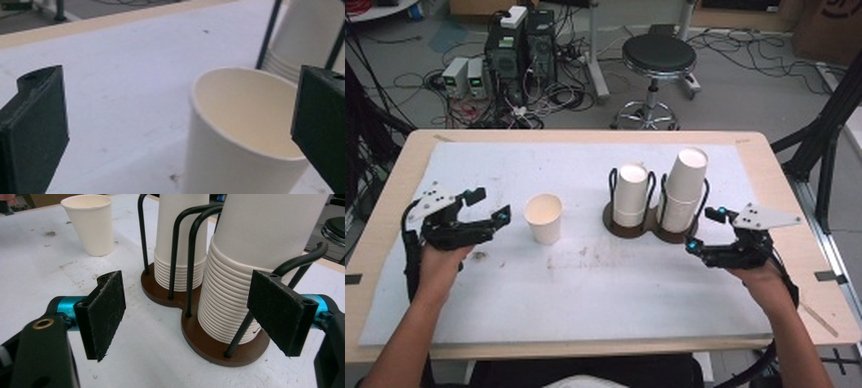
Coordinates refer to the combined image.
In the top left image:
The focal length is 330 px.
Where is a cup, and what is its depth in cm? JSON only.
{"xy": [242, 160], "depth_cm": 14.6}
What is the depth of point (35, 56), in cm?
36.4
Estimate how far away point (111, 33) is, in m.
0.433
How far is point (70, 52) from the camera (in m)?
0.379
